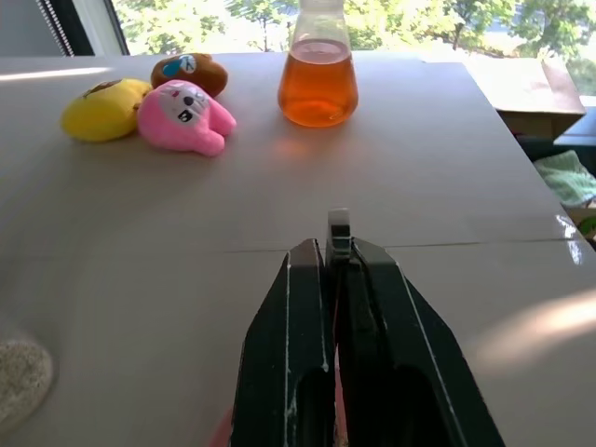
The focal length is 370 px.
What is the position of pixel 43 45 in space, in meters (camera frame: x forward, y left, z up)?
(0.791, 0.538, 0.382)

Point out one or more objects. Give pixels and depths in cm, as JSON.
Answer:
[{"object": "spoon handle", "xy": [339, 223], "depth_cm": 8.1}]

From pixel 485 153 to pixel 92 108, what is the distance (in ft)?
1.43

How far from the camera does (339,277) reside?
75mm

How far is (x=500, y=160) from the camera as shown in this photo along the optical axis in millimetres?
395

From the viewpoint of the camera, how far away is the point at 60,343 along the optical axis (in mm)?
233

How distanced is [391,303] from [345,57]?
385 mm

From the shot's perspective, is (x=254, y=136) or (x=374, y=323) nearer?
(x=374, y=323)

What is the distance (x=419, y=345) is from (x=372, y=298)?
0.01 metres

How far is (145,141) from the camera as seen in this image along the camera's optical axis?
1.398 ft

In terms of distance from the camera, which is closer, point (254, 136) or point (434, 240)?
point (434, 240)

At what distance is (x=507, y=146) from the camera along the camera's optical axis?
1.355 feet

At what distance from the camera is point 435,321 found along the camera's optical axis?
0.06 m

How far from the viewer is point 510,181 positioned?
369mm

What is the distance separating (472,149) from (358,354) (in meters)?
0.41

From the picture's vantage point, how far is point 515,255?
0.30 m

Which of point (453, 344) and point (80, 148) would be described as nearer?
point (453, 344)

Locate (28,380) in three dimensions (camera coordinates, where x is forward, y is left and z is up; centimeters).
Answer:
(21.8, 15.8, -9.5)
